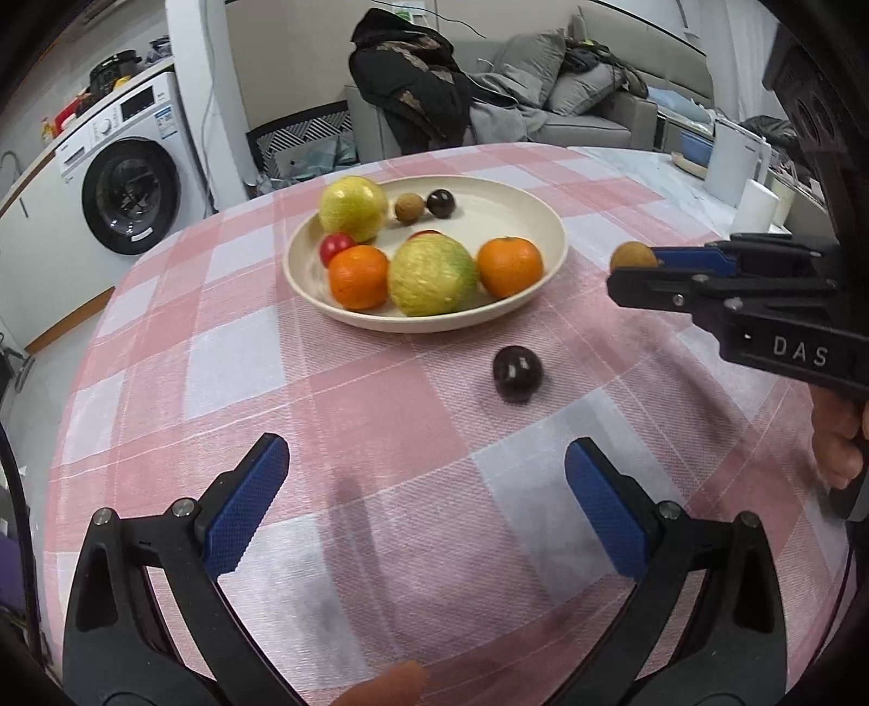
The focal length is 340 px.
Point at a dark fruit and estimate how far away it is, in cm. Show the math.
Pixel: (517, 369)
Opposite edges: (518, 346), (518, 403)
Apparent size = 403 - 346 = 57 px
Actual size ≈ 2.6 cm
Distance = focal length × actual size / apparent size = 340 × 2.6 / 57 = 15.5 cm
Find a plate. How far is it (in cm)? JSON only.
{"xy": [490, 209], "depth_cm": 27.0}
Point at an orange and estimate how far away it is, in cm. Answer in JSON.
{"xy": [357, 270], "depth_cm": 18.0}
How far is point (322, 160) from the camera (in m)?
1.473
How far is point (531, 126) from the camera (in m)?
1.033
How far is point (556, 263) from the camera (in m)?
0.188
